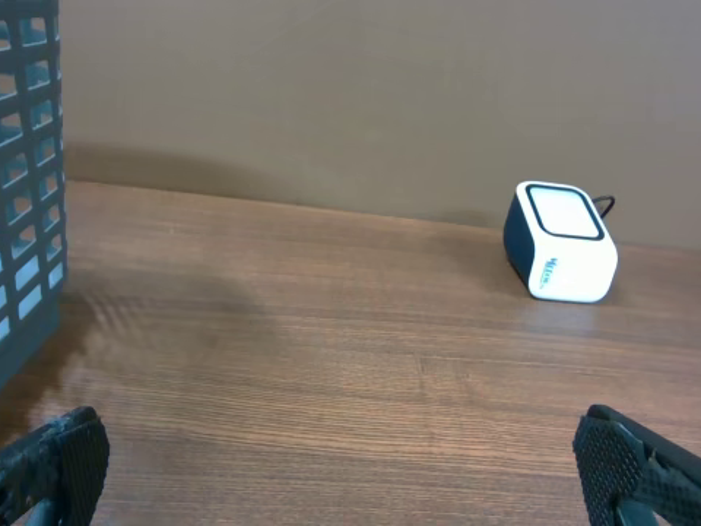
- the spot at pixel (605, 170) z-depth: 61.0 cm
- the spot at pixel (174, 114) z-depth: 57.8 cm
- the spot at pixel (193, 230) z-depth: 53.0 cm
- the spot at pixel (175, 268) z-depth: 45.7 cm
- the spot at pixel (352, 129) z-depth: 58.6 cm
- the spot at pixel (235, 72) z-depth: 55.3 cm
